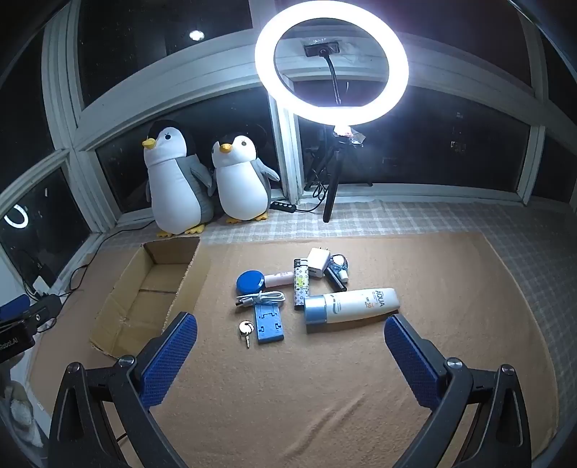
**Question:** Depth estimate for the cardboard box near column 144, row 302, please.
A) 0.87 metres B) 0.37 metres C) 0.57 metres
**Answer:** B) 0.37 metres

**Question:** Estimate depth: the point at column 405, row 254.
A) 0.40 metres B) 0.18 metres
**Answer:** A) 0.40 metres

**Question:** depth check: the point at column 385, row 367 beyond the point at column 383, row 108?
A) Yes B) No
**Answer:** B) No

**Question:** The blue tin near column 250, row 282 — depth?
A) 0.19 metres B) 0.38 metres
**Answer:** B) 0.38 metres

